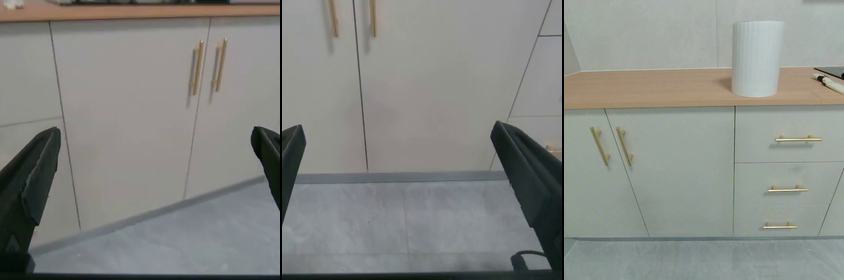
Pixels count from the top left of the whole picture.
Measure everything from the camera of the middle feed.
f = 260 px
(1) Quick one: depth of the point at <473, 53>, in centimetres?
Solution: 62cm
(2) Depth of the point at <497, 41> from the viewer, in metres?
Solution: 0.61m
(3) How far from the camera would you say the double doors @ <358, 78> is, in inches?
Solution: 24in
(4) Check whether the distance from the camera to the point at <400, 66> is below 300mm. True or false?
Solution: false
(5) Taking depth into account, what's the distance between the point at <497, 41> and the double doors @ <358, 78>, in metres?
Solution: 0.34m
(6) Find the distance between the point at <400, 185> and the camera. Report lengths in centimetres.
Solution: 96cm
